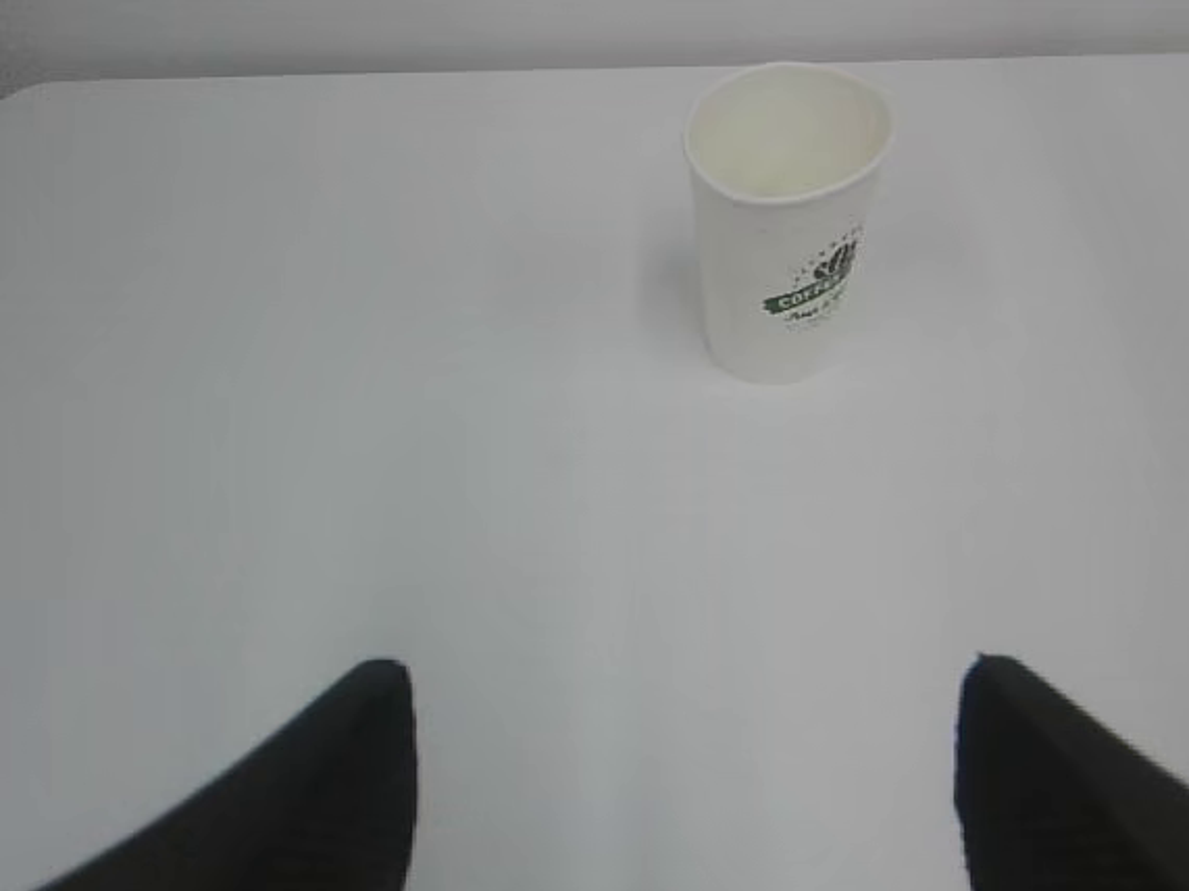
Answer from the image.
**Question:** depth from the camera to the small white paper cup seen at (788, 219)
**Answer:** ~379 mm.

